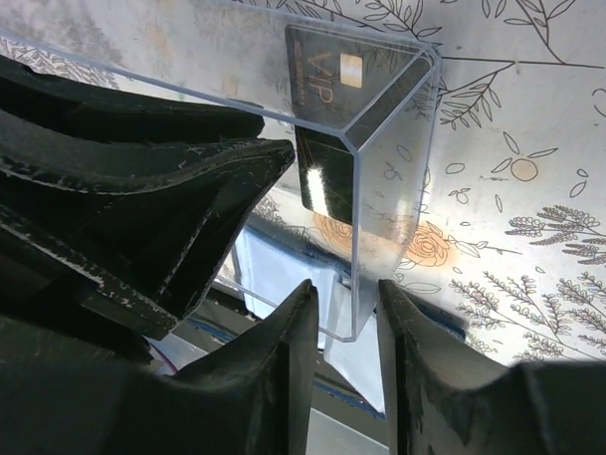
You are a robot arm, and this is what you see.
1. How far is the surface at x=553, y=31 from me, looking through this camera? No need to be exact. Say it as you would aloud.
eleven centimetres
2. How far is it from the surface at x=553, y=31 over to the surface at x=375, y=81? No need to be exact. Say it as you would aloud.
six centimetres
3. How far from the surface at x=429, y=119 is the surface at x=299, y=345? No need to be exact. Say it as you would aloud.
ten centimetres
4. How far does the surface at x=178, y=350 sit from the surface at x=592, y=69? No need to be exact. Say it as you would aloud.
fifty-four centimetres
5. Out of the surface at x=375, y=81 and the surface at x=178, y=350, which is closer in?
the surface at x=375, y=81
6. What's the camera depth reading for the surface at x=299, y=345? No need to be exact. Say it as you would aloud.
ten centimetres
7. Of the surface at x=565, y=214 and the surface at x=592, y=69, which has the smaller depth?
the surface at x=592, y=69
